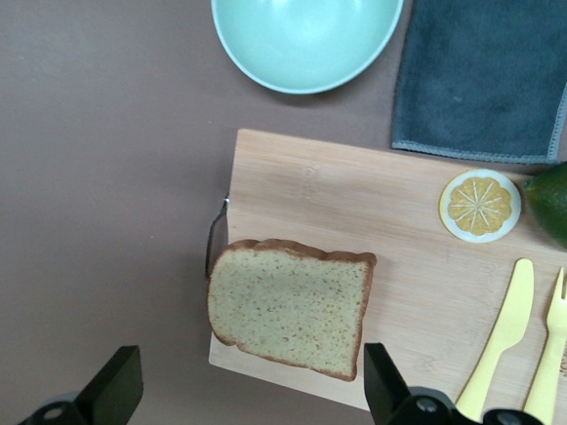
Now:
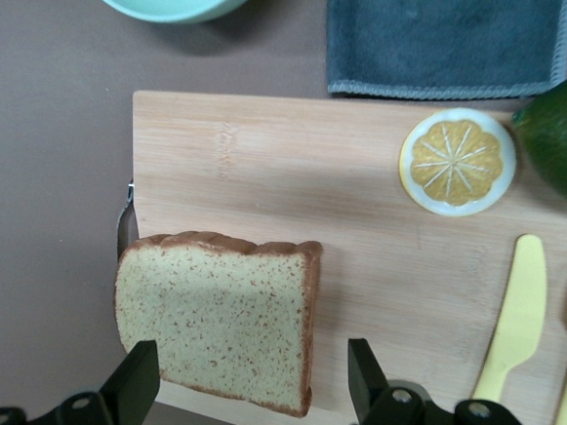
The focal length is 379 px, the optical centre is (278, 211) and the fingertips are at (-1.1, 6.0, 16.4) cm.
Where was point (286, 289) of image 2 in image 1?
[350, 286]
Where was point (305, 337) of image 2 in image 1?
[361, 322]
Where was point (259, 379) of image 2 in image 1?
[320, 352]
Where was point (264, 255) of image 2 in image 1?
[337, 261]
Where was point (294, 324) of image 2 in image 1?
[353, 312]
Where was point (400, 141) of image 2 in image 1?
[442, 187]
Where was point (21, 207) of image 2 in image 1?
[121, 208]
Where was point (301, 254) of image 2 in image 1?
[364, 262]
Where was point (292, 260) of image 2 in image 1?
[357, 266]
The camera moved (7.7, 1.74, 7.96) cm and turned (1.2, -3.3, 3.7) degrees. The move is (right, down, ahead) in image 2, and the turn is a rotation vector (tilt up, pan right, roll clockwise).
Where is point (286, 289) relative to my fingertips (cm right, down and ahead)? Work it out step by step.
In image 1: (350, 286)
Lens distortion: small
Corrected for the turn = (350, 286) rotated by (-1.2, 3.3, -3.7) degrees = (378, 290)
Parallax in x = 378 - 286 = 92 px
Pixels from centre = 378 - 278 = 100 px
Depth = (focal length * move right - pixels from centre * move ahead) / parallax = (379 * 7.7 - 100 * 7.96) / 92 = (2918.3 - 796) / 92 = 2122.3 / 92 = 23.1 cm
Right of the camera = (x - centre x) * depth / focal length = (286 - 278) * 23.1 / 379 = 0.5 cm
Down from the camera = (y - centre y) * depth / focal length = (289 - 211) * 23.1 / 379 = 4.8 cm
Offset = (right, down, depth) - fingertips = (0.5, 4.8, 23.1) - (-1.1, 6.0, 16.4) = (1.6, -1.2, 6.7) cm
Between the fingers? no
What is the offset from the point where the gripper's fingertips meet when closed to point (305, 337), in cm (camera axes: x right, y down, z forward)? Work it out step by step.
In image 1: (361, 322)
Lens distortion: small
Corrected for the turn = (361, 322) rotated by (-1.2, 3.3, -3.7) degrees = (392, 326)
Parallax in x = 392 - 305 = 87 px
Pixels from centre = 392 - 278 = 114 px
Depth = (focal length * move right - pixels from centre * move ahead) / parallax = (379 * 7.7 - 114 * 7.96) / 87 = (2918.3 - 907.44) / 87 = 2010.86 / 87 = 23.1 cm
Right of the camera = (x - centre x) * depth / focal length = (305 - 278) * 23.1 / 379 = 1.6 cm
Down from the camera = (y - centre y) * depth / focal length = (337 - 211) * 23.1 / 379 = 7.7 cm
Offset = (right, down, depth) - fingertips = (1.6, 7.7, 23.1) - (-1.1, 6.0, 16.4) = (2.7, 1.7, 6.7) cm
Between the fingers? no
